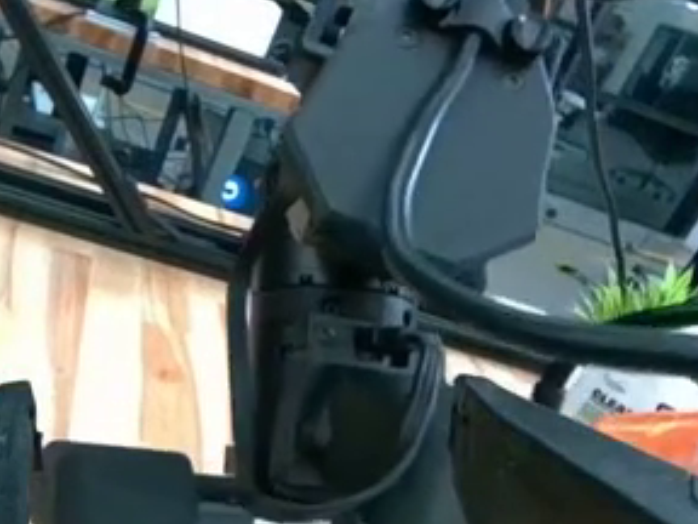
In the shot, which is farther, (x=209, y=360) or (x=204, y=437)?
(x=209, y=360)

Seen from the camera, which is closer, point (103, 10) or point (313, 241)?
point (313, 241)

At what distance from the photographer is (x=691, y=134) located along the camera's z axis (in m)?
5.20

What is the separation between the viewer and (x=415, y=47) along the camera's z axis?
0.20 metres

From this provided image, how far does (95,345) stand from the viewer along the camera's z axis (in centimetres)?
54.0

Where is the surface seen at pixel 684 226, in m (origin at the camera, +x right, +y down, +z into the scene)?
(1.953, -0.200, 5.240)

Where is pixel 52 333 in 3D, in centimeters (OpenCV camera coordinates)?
(-21.0, 5.0, 53.0)

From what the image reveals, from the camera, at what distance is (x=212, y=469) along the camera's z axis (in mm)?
477

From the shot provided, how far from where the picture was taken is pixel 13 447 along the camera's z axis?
8.7cm

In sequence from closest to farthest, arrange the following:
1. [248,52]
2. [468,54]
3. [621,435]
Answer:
[468,54], [621,435], [248,52]

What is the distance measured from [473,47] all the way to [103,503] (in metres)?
0.14

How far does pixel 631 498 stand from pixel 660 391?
0.45m

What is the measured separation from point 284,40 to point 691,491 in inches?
75.69

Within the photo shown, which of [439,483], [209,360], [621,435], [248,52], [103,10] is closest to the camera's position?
[439,483]

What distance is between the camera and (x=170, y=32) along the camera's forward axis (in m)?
1.71

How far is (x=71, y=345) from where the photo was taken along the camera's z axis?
0.53m

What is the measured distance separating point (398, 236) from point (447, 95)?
1.52 inches

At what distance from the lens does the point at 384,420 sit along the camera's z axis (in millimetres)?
220

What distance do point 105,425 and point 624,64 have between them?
5.21 m

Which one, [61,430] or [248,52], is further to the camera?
[248,52]

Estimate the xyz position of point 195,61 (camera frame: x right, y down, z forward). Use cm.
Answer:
(-32.6, -41.9, 164.4)

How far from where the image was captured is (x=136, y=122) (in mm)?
2718

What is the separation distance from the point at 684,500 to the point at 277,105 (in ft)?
5.36
